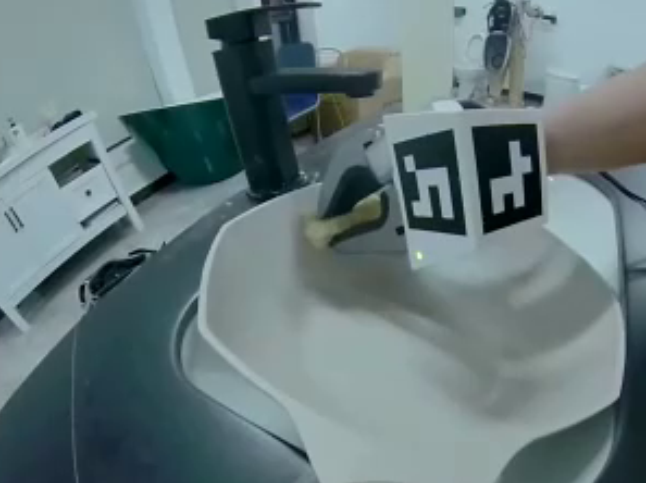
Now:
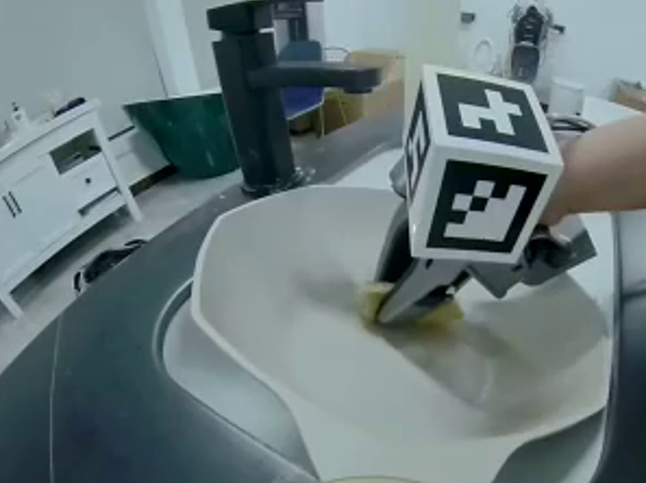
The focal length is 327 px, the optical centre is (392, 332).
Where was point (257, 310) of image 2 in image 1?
[270, 314]
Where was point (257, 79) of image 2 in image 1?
[259, 86]
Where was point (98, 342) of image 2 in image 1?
[115, 352]
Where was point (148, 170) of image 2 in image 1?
[148, 179]
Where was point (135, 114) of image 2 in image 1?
[132, 124]
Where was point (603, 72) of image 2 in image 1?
[597, 61]
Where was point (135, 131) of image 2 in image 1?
[133, 141]
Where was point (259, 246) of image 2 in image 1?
[269, 252]
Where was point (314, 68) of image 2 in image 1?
[315, 74]
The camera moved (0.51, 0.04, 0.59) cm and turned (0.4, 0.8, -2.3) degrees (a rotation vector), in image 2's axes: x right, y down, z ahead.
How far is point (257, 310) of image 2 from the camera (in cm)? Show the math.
Same point in image 1: (270, 314)
Lens distortion: small
Without the rotation = (270, 314) rotated by (-0.4, -0.8, 2.3) degrees = (266, 311)
Parallax in x = 266 - 257 = 9 px, too small to triangulate
Depth by eye ≈ 25.0 cm
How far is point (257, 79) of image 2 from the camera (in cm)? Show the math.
Same point in image 1: (259, 86)
Lens distortion: too large to triangulate
Depth by eye ≈ 22.4 cm
